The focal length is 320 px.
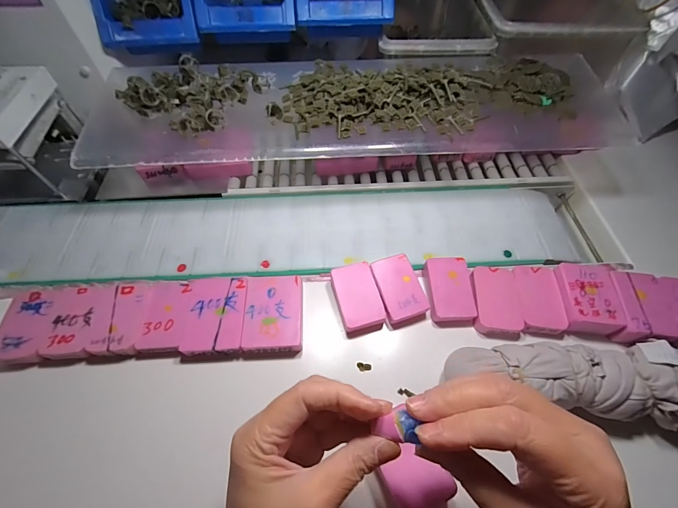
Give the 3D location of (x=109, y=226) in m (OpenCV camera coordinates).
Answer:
(-0.286, -0.035, 0.394)

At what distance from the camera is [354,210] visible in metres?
0.409

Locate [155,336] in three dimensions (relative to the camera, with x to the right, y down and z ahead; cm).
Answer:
(-18.1, 8.2, 31.2)

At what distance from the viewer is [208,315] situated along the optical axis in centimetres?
32.2

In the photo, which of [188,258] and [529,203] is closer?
[188,258]

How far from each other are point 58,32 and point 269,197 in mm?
322

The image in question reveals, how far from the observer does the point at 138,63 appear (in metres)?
0.456

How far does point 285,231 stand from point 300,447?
0.246 metres

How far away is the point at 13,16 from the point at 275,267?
0.424 meters

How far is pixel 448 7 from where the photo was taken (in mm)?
545

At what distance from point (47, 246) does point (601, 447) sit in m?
0.534

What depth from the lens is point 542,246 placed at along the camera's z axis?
0.381 metres

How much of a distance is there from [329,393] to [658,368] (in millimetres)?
284

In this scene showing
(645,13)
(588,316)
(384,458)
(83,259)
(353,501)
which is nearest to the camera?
(384,458)

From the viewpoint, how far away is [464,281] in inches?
13.41

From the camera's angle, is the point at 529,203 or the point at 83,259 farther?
the point at 529,203

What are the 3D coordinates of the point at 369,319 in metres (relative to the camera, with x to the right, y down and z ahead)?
(0.031, 0.068, 0.325)

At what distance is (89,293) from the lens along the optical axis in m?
0.337

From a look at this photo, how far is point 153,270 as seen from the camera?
36.3cm

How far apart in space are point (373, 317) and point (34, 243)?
16.23 inches

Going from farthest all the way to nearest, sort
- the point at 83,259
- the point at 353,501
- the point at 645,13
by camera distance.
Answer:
1. the point at 645,13
2. the point at 83,259
3. the point at 353,501

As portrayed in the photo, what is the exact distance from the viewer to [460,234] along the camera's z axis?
38.8 cm

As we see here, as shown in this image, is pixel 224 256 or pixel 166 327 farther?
pixel 224 256
